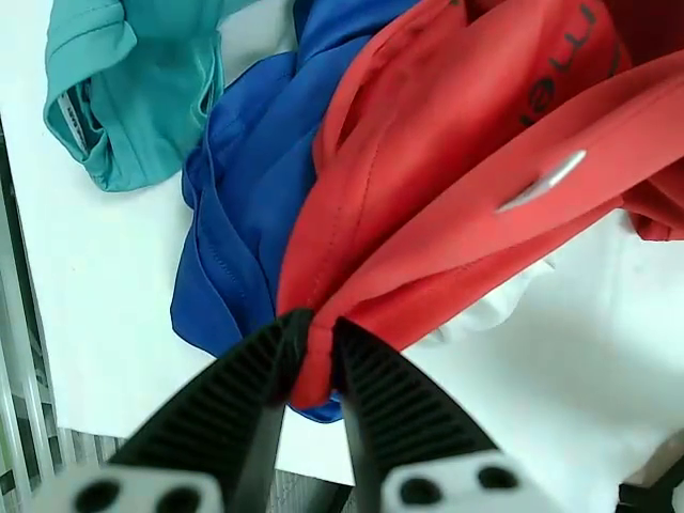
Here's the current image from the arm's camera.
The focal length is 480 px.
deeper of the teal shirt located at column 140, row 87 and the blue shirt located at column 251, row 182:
the teal shirt
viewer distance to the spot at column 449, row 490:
73 mm
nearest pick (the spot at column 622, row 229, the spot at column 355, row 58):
the spot at column 355, row 58
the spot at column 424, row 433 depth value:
88 mm
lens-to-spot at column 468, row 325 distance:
255 mm
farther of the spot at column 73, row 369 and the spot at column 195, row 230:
the spot at column 73, row 369
